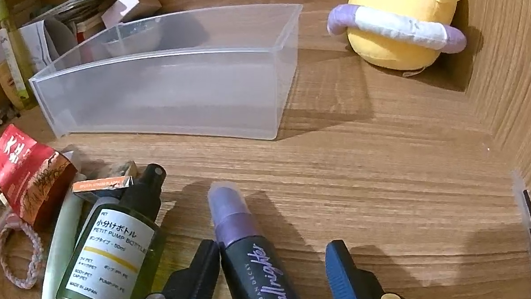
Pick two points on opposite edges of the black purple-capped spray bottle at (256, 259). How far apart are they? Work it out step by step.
Actual size ≈ 2.3 cm
Edges: (224, 275), (275, 251)
Size in pixels = √((275 − 224)² + (275 − 251)²) = 56 px
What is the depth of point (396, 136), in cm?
20.1
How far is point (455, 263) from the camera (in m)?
0.12
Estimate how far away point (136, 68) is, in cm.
17.2
